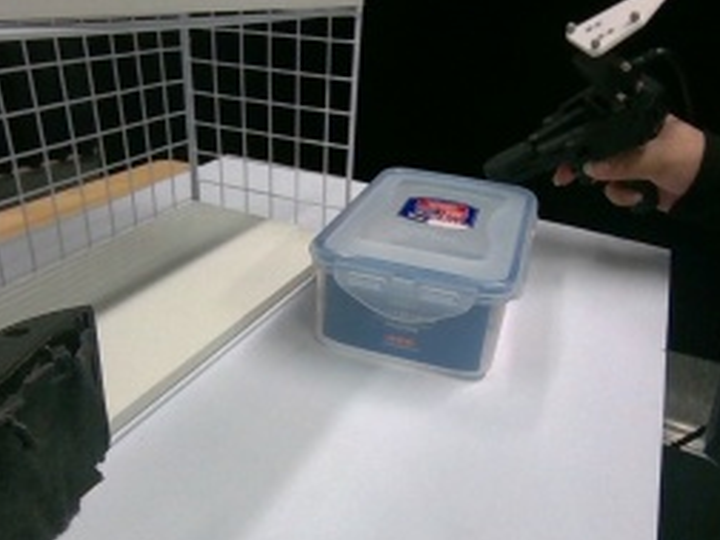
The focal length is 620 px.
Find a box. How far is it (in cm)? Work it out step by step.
Pixel: (424, 270)
Endpoints: (316, 240), (519, 289)
Apparent span = sqrt((519 - 316)^2 + (289 - 240)^2) = 209 px
Real span: about 12.1 cm
Distance from the camera = focal length * real span / apparent span = 620 * 12.1 / 209 = 35.9 cm
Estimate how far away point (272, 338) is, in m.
0.403
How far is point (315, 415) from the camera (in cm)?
33.7
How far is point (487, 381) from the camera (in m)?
0.376
